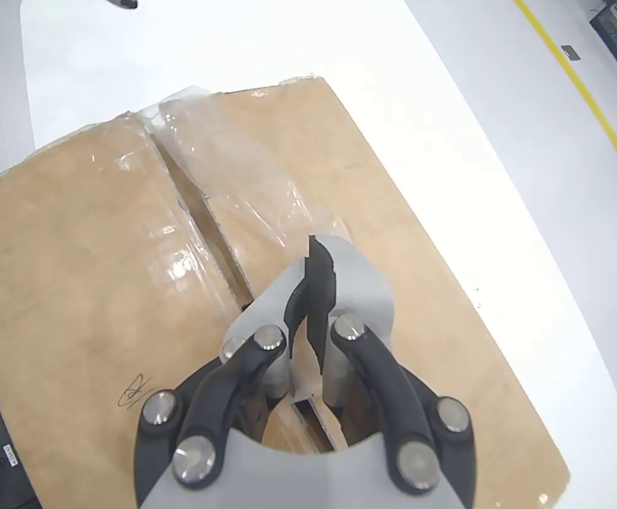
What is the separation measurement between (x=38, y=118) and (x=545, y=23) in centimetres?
255.6

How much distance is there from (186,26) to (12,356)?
45.6 centimetres

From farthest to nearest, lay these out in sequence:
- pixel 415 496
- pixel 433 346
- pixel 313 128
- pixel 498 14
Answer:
pixel 498 14
pixel 313 128
pixel 433 346
pixel 415 496

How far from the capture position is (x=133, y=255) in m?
0.147

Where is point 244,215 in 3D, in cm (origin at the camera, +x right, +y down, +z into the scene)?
(-3.7, -2.1, 16.3)

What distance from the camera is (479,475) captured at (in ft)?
0.496

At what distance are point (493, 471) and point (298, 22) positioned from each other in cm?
56.8

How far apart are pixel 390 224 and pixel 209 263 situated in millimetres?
108

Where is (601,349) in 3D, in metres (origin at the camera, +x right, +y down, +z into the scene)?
(1.207, 0.392, 1.117)

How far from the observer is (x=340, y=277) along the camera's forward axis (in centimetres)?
9.9

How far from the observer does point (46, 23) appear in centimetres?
36.1

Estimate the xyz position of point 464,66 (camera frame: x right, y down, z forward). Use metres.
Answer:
(0.755, -0.919, 1.392)

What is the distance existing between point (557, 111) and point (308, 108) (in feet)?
6.291

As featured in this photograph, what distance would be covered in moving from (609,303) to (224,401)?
1.755 meters

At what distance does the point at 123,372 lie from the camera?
0.134m

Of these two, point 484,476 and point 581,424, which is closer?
point 484,476

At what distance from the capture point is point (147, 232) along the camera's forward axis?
15.0cm

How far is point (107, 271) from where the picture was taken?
143 millimetres

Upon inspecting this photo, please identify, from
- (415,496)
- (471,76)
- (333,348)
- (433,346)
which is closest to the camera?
(415,496)

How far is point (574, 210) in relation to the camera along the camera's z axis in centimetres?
128.9

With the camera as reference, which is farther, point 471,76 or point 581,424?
point 471,76

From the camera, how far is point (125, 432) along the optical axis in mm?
129

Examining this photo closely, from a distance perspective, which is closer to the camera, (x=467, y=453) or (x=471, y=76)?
(x=467, y=453)
